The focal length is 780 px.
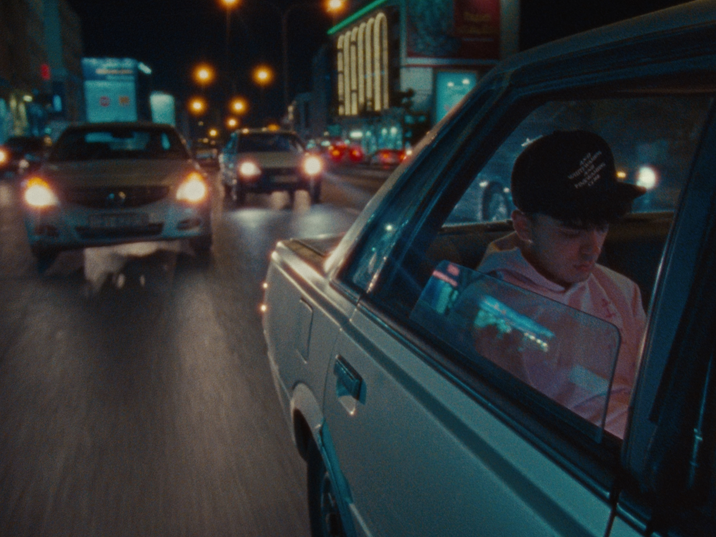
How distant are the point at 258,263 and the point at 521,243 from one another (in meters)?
7.61

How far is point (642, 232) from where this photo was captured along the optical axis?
2867mm

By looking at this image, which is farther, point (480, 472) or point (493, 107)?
point (493, 107)

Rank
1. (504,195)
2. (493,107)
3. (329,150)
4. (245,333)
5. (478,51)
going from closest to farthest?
(493,107) → (504,195) → (245,333) → (329,150) → (478,51)

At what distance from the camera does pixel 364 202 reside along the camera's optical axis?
18.1 meters

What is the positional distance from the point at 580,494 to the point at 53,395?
13.3 ft

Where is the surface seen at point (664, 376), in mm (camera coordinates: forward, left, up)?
(1036, -419, -147)

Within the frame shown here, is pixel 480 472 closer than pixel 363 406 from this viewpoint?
Yes

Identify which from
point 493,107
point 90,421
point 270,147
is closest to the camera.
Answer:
point 493,107

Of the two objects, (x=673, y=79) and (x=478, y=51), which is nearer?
(x=673, y=79)

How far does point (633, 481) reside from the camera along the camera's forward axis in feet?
3.42

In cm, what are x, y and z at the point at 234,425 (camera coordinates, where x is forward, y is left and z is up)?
(401, 63, -80)

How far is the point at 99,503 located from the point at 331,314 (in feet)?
5.04

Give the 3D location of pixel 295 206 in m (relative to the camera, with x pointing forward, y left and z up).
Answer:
(17.73, 1.39, 1.39)

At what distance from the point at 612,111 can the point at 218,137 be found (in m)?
80.6

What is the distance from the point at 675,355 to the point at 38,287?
7.85 metres

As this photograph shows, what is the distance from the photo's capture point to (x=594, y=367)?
1359 mm

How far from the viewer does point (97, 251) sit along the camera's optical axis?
10751 mm

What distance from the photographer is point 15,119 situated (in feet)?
212

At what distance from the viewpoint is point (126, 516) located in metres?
3.03

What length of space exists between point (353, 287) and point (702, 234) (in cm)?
130

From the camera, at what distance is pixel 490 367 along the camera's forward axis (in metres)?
1.50

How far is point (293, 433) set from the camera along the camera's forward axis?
2.67m
